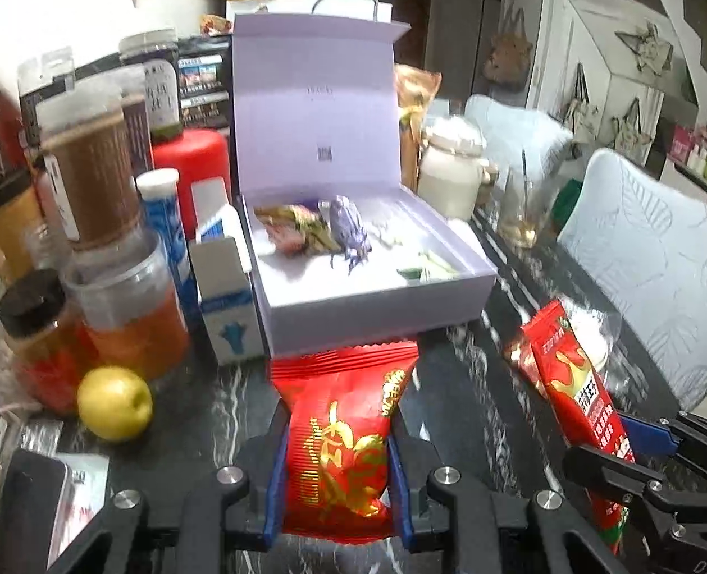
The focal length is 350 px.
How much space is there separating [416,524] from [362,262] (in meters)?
0.35

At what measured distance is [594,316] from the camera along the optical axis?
1.133ft

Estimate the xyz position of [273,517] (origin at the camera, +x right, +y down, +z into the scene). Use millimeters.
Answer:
(-18, 52, 63)

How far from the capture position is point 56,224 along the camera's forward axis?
19.7cm

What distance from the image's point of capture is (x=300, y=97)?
393 mm

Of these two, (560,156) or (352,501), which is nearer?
(352,501)

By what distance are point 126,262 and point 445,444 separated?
260mm

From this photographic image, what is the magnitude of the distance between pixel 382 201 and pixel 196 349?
1.054 feet

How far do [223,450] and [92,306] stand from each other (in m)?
0.13

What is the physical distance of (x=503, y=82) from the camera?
1.86 metres

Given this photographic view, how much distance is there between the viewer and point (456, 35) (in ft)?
8.78

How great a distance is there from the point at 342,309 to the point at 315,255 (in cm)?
14.7

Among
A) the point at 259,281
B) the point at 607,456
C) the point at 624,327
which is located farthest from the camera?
the point at 624,327

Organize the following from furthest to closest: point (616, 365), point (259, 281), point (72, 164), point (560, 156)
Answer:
1. point (560, 156)
2. point (616, 365)
3. point (259, 281)
4. point (72, 164)

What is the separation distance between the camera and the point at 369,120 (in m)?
0.43

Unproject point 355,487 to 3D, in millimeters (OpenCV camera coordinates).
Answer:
(1, 54, 82)

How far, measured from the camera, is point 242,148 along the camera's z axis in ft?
1.27

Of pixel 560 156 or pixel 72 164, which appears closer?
pixel 72 164

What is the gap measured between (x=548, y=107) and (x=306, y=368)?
7.310 feet

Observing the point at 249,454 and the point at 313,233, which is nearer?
the point at 249,454

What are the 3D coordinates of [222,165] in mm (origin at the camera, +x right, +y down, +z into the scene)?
(-124, -120, 300)

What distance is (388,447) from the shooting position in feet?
0.29

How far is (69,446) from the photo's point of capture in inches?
6.97
